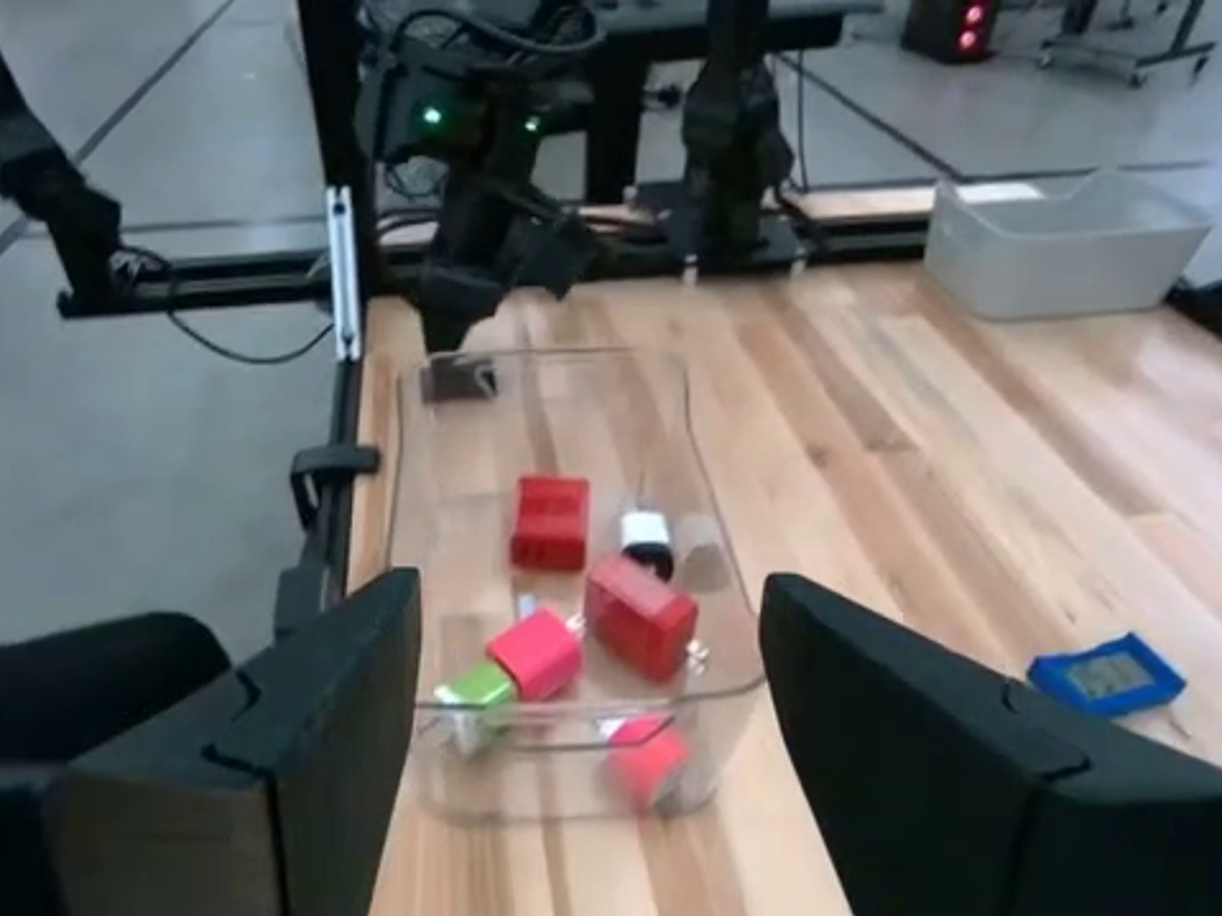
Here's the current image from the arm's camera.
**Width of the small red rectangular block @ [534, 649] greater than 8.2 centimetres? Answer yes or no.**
No.

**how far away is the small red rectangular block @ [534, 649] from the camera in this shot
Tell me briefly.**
The small red rectangular block @ [534, 649] has a depth from the camera of 42 centimetres.

